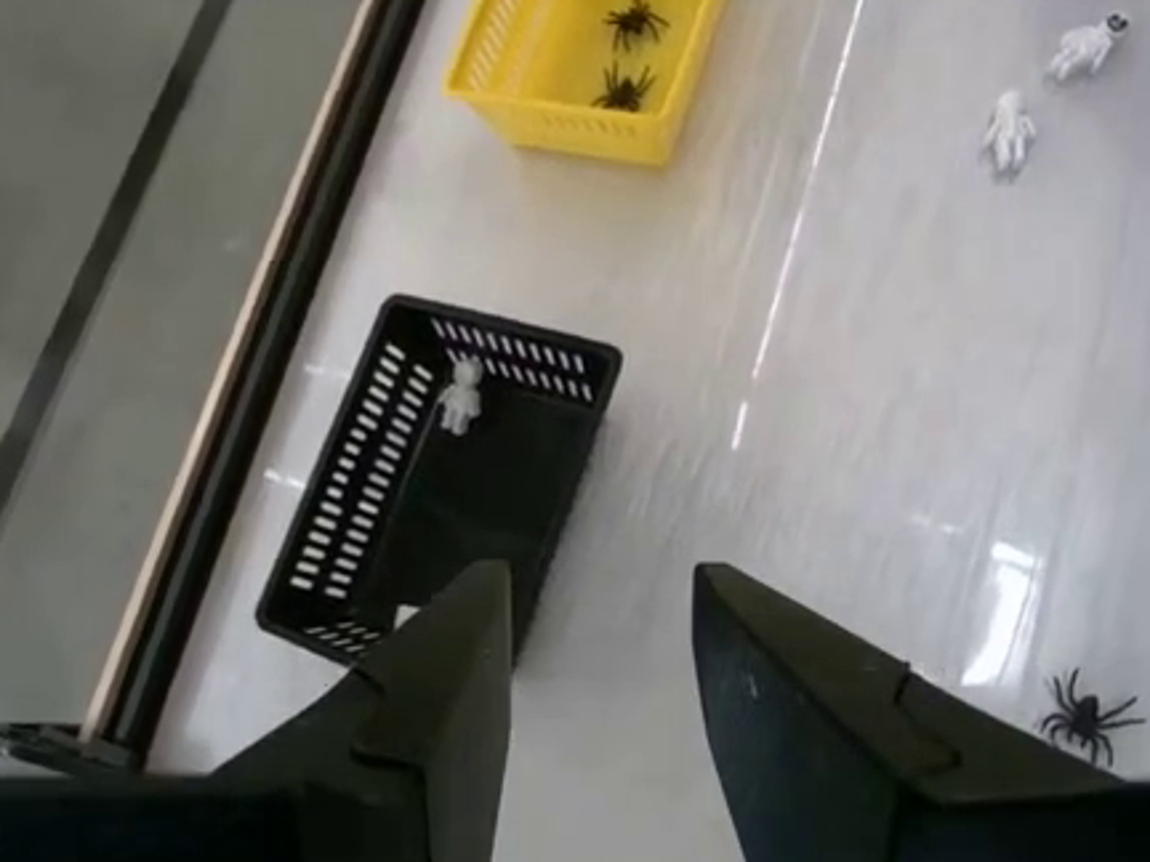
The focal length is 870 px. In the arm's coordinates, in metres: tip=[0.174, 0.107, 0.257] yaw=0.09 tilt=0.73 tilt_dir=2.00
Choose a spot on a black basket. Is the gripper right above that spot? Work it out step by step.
Black basket: at (427, 504)
Spot straight below the gripper: (743, 699)
Gap right in the picture ≈ -0.136 m
Gap up in the picture ≈ 0.090 m
Picture right, in the arm's axes = (cos(yaw), sin(yaw)) = (cos(0.09), sin(0.09)) = (0.996, 0.090)
Picture up, in the arm's axes = (-sin(yaw), cos(yaw)) = (-0.090, 0.996)
Move = gap right × picture right + gap up × picture up = -0.136 × (0.996, 0.090) + 0.090 × (-0.090, 0.996) = (-0.144, 0.077) m
New position = tip + move = (0.174, 0.107) + (-0.144, 0.077) = (0.030, 0.184) m
Length of the move = √((-0.144)² + 0.077²) = 0.163 m
Lined up (within 0.02 m)? 0.163 ≥ 0.02, so no
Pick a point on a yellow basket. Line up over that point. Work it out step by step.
Yellow basket: at (533, 57)
Spot straight below the gripper: (743, 699)
Gap right in the picture ≈ -0.080 m
Gap up in the picture ≈ 0.325 m
Picture right, in the arm's axes = (cos(yaw), sin(yaw)) = (cos(0.09), sin(0.09)) = (0.996, 0.090)
Picture up, in the arm's axes = (-sin(yaw), cos(yaw)) = (-0.090, 0.996)
Move = gap right × picture right + gap up × picture up = -0.080 × (0.996, 0.090) + 0.325 × (-0.090, 0.996) = (-0.109, 0.317) m
New position = tip + move = (0.174, 0.107) + (-0.109, 0.317) = (0.065, 0.424) m
Length of the move = √((-0.109)² + 0.317²) = 0.335 m
Lined up to begin with (within 0.02 m)? 0.335 ≥ 0.02, so no
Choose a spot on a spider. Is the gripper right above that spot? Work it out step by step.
Spider: at (1079, 722)
Spot straight below the gripper: (743, 699)
Gap right in the picture ≈ 0.120 m
Gap up in the picture ≈ -0.011 m
Picture right, in the arm's axes = (cos(yaw), sin(yaw)) = (cos(0.09), sin(0.09)) = (0.996, 0.090)
Picture up, in the arm's axes = (-sin(yaw), cos(yaw)) = (-0.090, 0.996)
Move = gap right × picture right + gap up × picture up = 0.120 × (0.996, 0.090) + (-0.011) × (-0.090, 0.996) = (0.121, 0.000) m
New position = tip + move = (0.174, 0.107) + (0.121, 0.000) = (0.295, 0.107) m
Length of the move = √(0.121² + 0.000²) = 0.121 m
Lined up (within 0.02 m)? 0.121 ≥ 0.02, so no
